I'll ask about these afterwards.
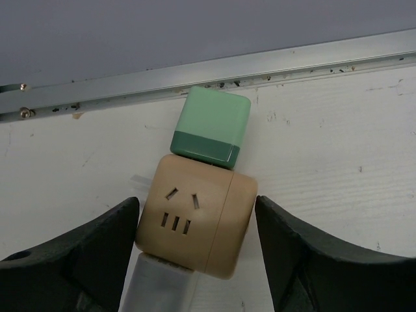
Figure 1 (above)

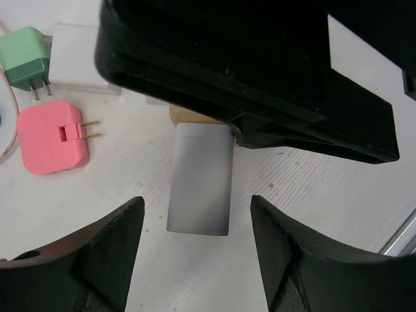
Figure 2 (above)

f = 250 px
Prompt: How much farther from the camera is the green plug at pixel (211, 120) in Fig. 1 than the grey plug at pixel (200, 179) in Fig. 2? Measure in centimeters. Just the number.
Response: 2.3

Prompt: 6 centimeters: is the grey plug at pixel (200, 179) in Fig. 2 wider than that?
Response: No

